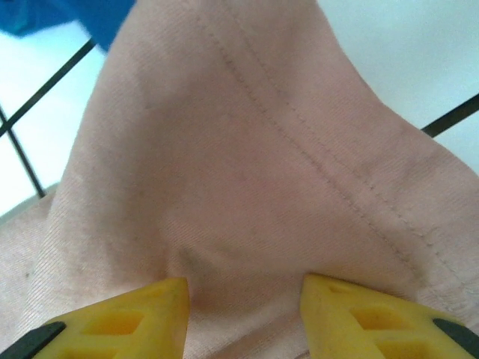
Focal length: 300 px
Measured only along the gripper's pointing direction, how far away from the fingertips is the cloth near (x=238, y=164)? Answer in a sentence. The remaining forward travel before the fingers are even with the cloth near (x=238, y=164) is 2 centimetres.
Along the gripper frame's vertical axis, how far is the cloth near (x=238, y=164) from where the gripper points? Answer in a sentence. For the arm to point straight at the cloth near (x=238, y=164), its up/down shift in the end effector's frame is 4 centimetres up.
